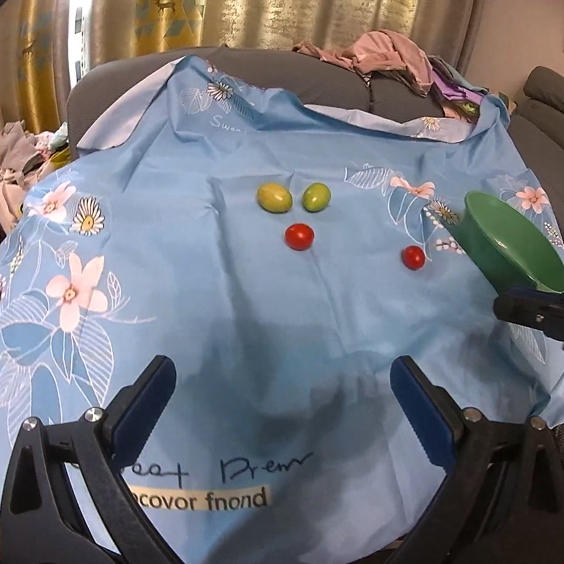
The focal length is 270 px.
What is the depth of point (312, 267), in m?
0.270
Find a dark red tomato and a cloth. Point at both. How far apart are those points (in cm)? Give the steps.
Dark red tomato: at (298, 235), depth ≈ 27.1 cm
Cloth: at (284, 449), depth ≈ 14.0 cm
Gap across the image ≈ 15.1 cm
Depth gap = 27.1 - 14.0 = 13.1 cm
Straight-line distance = √(gap across the image² + depth gap²) = √(15.1² + 13.1²) = 20.0 cm
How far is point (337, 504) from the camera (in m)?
0.117
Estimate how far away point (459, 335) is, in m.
0.198
